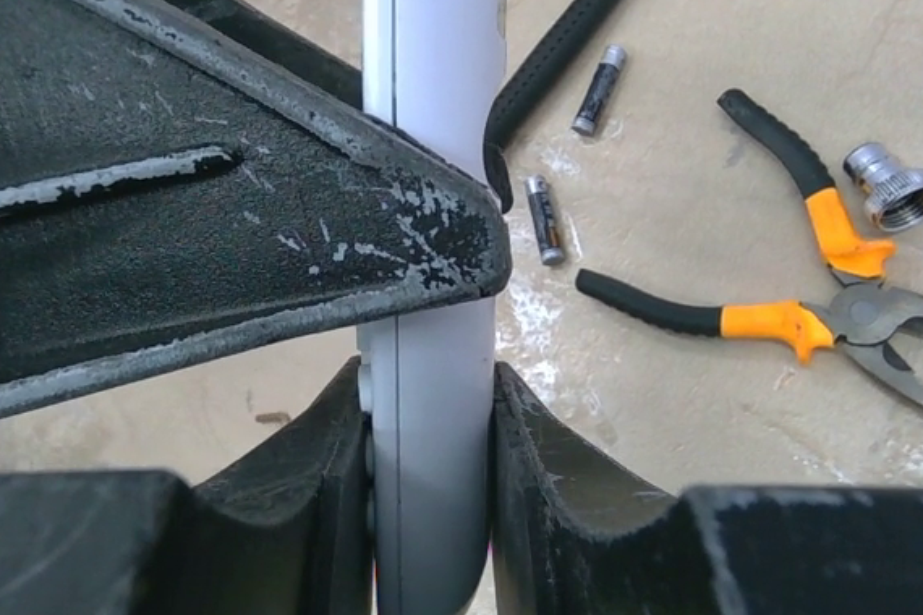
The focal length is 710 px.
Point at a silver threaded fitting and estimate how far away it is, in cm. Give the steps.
Location: (893, 185)
Endpoints: (854, 150), (922, 219)
Size in the image = sqrt((922 - 854)**2 + (219 - 150)**2) = 97 px
True size ~ 3.3 cm
Distance from the camera = focal length * true size / size in the image = 710 * 3.3 / 97 = 24.2 cm
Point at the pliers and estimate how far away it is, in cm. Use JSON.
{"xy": [807, 301], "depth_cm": 24.5}
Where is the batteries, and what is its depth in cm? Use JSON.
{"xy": [543, 217], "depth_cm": 31.2}
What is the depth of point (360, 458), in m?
0.099
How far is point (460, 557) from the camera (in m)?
0.107
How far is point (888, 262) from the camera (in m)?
0.246
